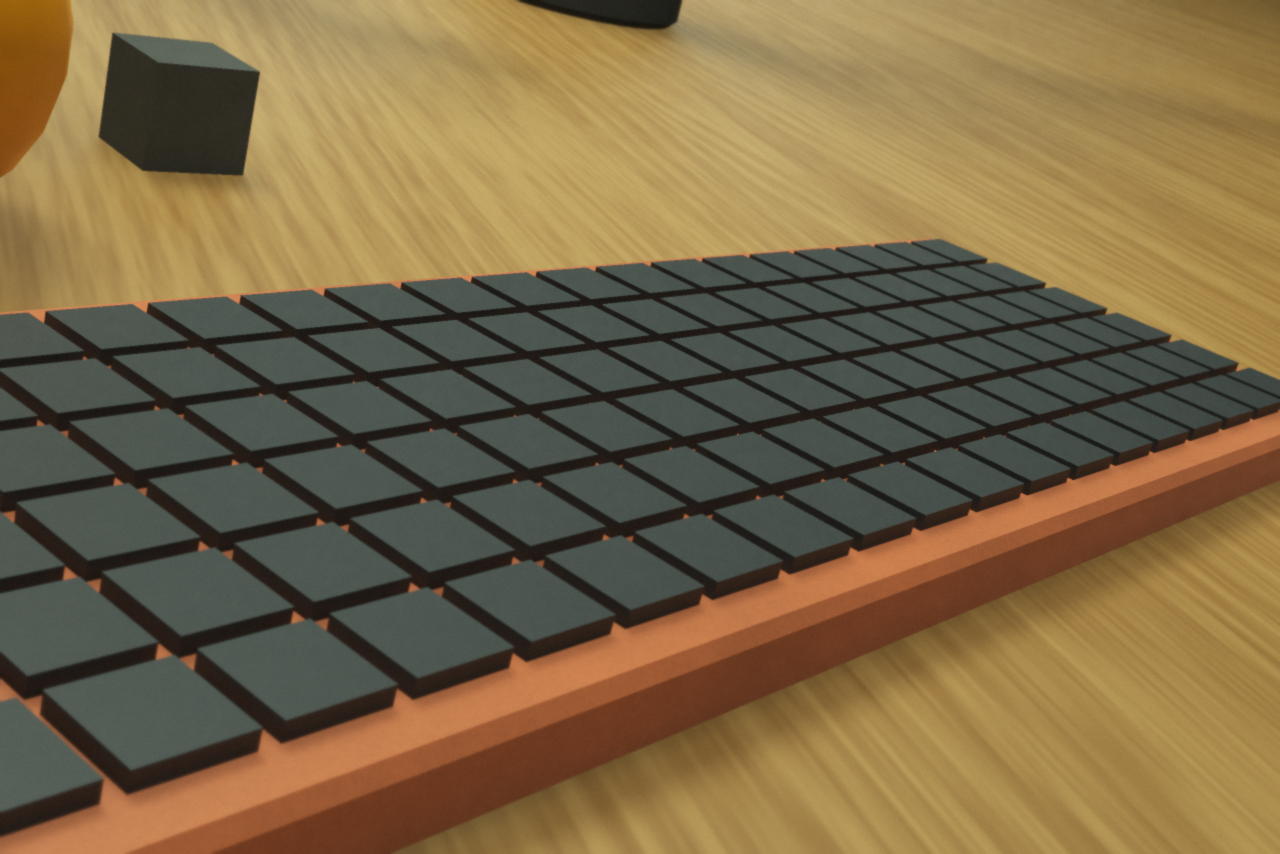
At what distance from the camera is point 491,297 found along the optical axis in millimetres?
333

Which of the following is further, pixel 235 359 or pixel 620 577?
pixel 235 359

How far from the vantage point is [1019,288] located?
1.490 feet

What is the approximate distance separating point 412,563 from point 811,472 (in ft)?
0.290

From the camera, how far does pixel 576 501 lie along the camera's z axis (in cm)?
25.4

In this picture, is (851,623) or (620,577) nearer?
(620,577)

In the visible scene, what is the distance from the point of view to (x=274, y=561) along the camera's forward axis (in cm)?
21.3

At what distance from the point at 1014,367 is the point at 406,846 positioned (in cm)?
22.6

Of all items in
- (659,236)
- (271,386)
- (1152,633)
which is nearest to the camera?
(271,386)

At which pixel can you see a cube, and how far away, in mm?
(178, 105), 413 mm

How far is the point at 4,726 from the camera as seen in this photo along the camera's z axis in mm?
168

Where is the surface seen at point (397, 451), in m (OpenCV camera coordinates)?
(-0.036, 0.004, 0.253)

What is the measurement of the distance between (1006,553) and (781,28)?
754 millimetres

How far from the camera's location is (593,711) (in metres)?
0.209

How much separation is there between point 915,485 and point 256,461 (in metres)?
0.114

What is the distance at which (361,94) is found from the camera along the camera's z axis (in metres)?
0.555

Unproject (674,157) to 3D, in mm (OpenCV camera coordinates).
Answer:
(12, -92, 584)

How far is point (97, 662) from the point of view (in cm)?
18.3
